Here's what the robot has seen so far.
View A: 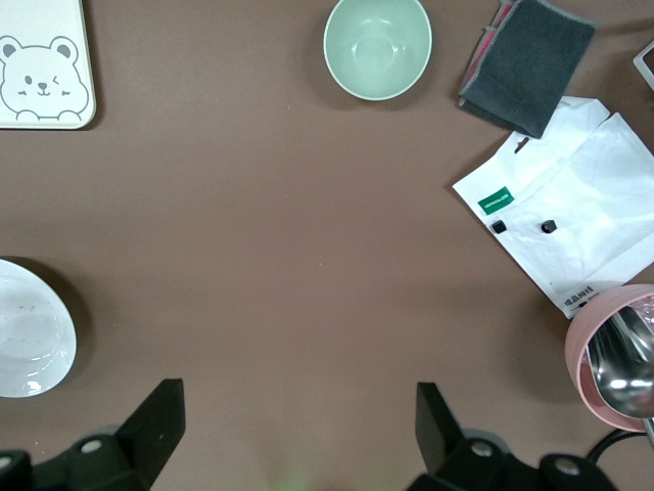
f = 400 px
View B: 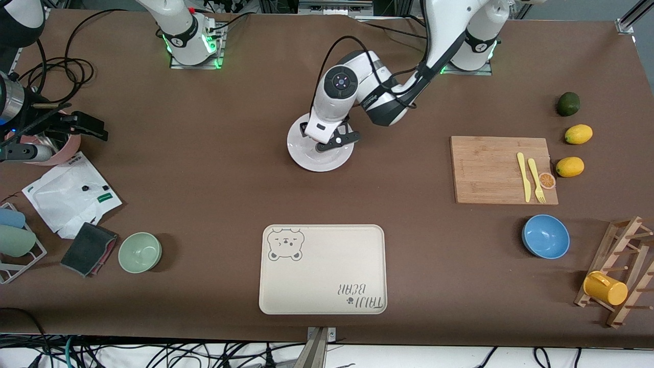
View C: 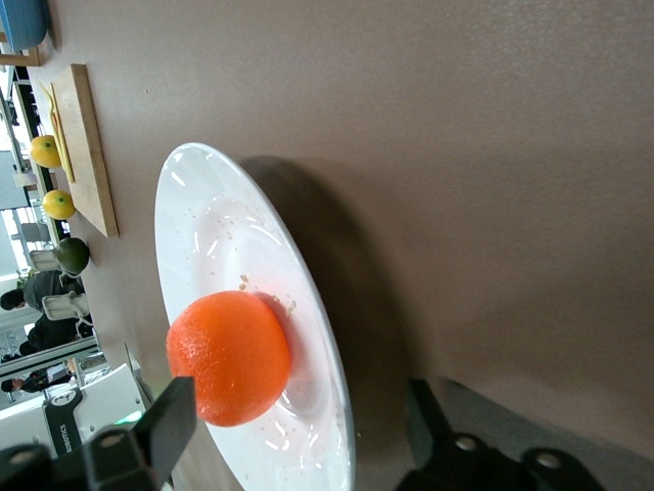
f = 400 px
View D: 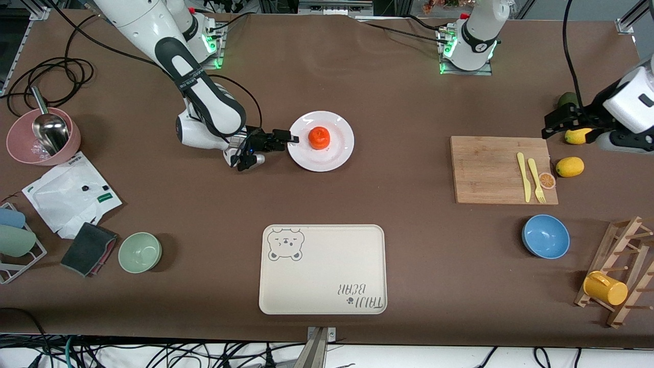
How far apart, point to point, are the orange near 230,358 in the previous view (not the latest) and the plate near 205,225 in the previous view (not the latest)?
10.0 centimetres.
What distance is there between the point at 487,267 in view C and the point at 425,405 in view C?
4.9 centimetres.
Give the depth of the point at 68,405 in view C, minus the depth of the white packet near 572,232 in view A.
13.4 centimetres.
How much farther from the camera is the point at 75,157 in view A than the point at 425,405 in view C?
40.8 centimetres.
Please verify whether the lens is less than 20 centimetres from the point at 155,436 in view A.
Yes.
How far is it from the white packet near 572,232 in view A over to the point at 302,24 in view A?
44.8 centimetres.
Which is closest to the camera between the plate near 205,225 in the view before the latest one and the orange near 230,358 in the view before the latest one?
The orange.
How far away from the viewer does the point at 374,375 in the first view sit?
60.7 centimetres.
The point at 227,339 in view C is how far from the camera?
20.3 centimetres.
